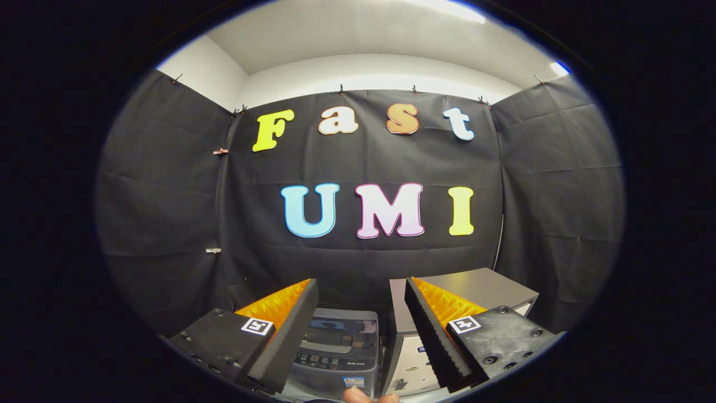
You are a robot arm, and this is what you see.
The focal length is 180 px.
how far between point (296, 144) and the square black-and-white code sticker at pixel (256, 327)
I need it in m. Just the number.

0.429

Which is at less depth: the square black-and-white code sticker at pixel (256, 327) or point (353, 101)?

square black-and-white code sticker at pixel (256, 327)

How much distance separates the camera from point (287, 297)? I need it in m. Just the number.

0.105

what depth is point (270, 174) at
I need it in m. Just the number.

0.389

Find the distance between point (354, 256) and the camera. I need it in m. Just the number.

0.381

